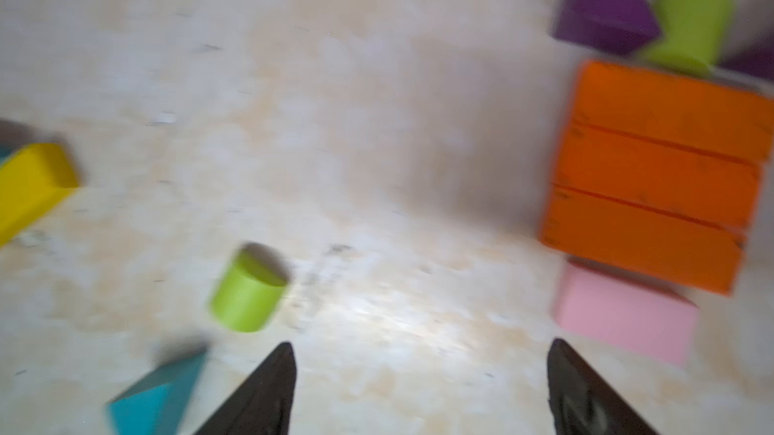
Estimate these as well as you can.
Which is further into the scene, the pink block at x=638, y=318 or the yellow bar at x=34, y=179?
The yellow bar.

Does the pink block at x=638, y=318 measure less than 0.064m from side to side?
Yes.

